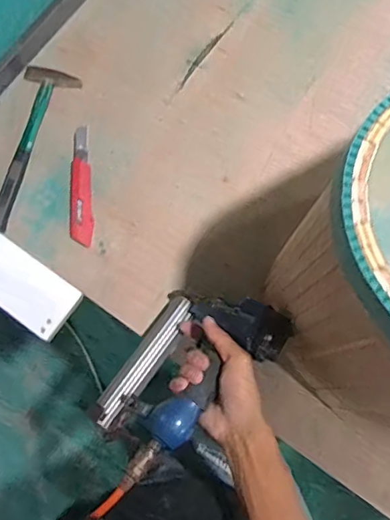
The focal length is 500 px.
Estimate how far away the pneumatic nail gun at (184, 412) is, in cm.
61.6
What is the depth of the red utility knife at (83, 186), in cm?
75.3
